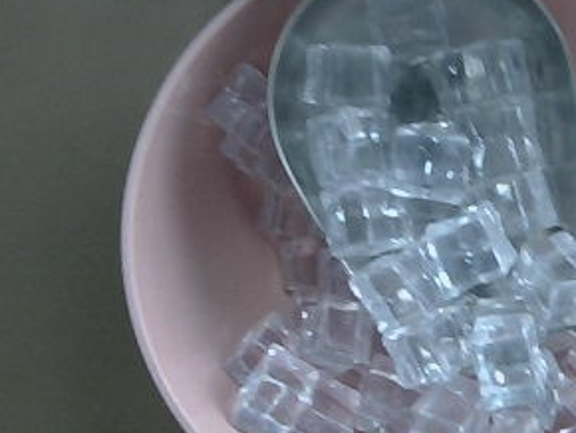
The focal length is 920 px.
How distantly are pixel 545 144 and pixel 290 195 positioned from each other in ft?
0.34

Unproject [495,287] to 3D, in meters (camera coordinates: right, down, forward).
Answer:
(0.068, 0.023, 0.297)

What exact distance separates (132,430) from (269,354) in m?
0.10

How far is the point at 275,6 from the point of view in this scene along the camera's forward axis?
1.016ft

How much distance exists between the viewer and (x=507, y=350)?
0.29 m

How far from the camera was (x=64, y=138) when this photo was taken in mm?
405

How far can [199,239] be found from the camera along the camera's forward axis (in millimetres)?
340

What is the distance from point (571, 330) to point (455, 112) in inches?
3.25

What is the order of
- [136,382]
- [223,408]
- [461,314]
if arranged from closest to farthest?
[461,314] < [223,408] < [136,382]

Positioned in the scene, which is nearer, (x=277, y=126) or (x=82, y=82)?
(x=277, y=126)

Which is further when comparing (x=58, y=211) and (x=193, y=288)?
(x=58, y=211)

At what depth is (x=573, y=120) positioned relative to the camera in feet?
0.97

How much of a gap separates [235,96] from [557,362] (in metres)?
0.15

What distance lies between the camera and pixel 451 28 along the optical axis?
0.984 ft

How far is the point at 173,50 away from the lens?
404mm

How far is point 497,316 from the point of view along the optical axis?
29.6 cm

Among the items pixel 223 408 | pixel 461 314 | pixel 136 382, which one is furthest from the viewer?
pixel 136 382

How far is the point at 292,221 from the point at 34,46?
139 millimetres

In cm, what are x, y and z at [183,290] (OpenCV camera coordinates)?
(-3.6, 2.6, 32.7)

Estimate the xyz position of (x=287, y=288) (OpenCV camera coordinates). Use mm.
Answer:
(0, 29, 372)

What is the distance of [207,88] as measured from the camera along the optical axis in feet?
1.05

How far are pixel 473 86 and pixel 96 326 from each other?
19.2 cm

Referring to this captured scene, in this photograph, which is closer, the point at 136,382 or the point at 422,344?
the point at 422,344
